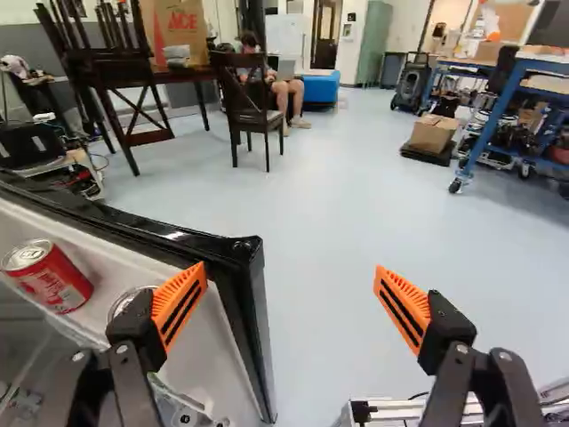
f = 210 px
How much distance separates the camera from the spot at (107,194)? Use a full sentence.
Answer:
Seen from the camera, the spot at (107,194) lies at a depth of 1.65 m.
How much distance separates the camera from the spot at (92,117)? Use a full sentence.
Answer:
Seen from the camera, the spot at (92,117) lies at a depth of 1.96 m.
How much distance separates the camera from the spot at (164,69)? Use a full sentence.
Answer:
Seen from the camera, the spot at (164,69) lies at a depth of 1.80 m.
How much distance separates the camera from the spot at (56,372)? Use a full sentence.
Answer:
Seen from the camera, the spot at (56,372) lies at a depth of 0.09 m.
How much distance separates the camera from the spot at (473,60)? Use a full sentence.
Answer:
Seen from the camera, the spot at (473,60) lies at a depth of 3.14 m.
